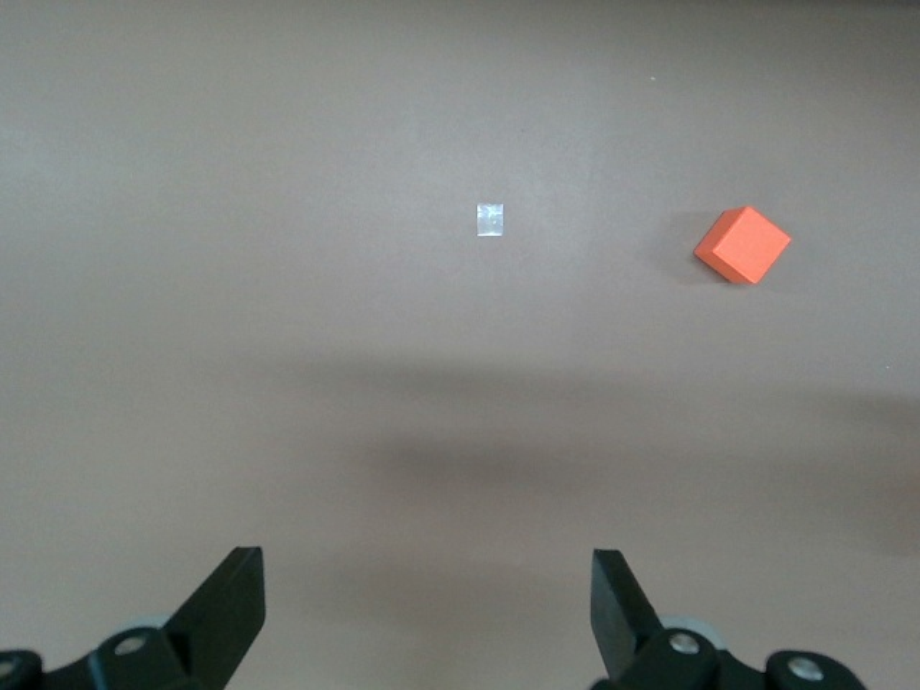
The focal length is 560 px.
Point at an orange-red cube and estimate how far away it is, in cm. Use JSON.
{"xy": [742, 245], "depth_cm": 48.2}
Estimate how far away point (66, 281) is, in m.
0.56
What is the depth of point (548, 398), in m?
0.55
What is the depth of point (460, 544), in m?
0.58
